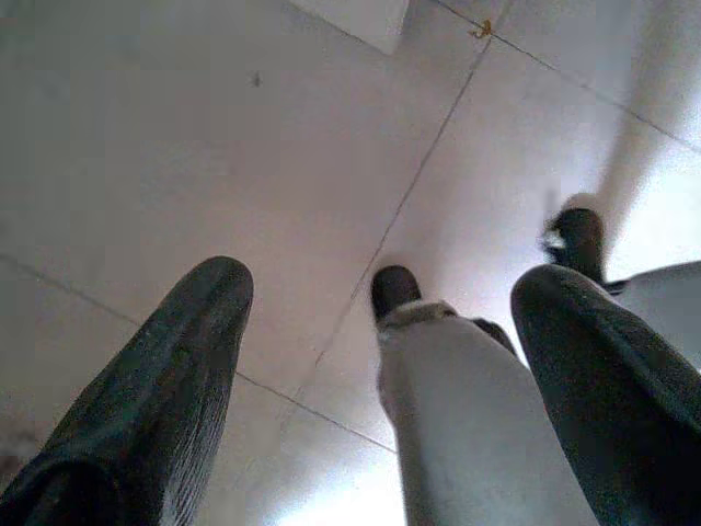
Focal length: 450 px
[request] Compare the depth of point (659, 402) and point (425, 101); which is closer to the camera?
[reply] point (659, 402)
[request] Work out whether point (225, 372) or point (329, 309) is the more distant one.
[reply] point (329, 309)
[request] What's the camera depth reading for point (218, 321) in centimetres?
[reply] 7.9 cm
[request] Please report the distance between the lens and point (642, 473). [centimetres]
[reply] 6.3 cm
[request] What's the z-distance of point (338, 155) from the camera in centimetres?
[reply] 59.9 cm
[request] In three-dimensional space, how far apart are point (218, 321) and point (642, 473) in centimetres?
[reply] 7.0 cm
